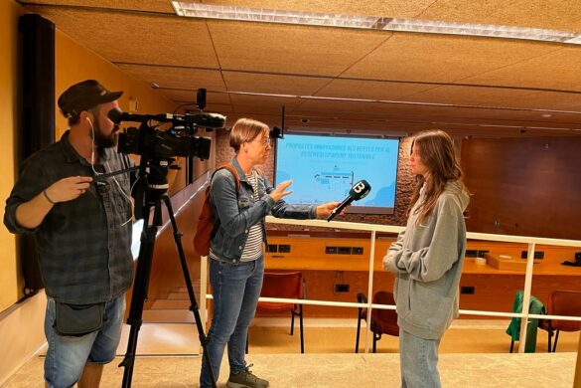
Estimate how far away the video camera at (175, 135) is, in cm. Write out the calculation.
Opposite edges: (109, 118), (226, 121)
True span ≈ 36.6 cm
Apparent span = √((226 - 109)² + (121 - 118)²) = 117 px
Focal length ≈ 410 px
Depth = focal length · true span / apparent span = 410 · 36.6 / 117 = 128.3 cm
